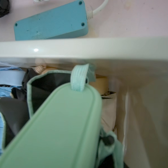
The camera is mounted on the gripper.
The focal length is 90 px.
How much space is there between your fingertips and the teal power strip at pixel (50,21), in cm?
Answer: approx. 19.2cm
